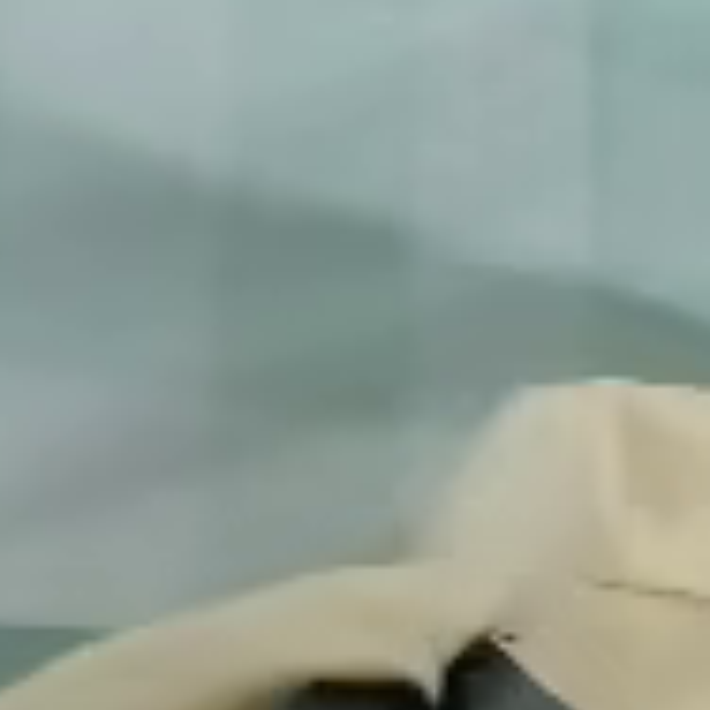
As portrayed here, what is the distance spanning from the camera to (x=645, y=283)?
1.150ft

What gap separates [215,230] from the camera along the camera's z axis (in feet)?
1.001

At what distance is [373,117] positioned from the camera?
325mm

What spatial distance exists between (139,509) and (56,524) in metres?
0.014

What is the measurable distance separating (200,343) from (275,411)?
17 millimetres

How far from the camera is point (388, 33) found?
33.0cm

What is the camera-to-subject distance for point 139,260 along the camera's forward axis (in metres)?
0.297

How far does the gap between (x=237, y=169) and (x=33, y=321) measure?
0.046m

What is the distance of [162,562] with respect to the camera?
290 mm

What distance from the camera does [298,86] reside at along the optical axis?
0.318 meters

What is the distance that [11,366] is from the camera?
283mm

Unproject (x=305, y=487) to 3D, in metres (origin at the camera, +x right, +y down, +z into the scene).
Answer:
(-0.008, 0.022, 0.305)

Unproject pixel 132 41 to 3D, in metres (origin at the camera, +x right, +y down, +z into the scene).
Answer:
(-0.037, -0.052, 0.303)

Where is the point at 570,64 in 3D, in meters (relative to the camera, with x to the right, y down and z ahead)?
(0.042, -0.056, 0.351)

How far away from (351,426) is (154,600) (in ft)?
0.155

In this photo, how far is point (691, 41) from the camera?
0.368 m

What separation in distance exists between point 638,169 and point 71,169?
118 mm
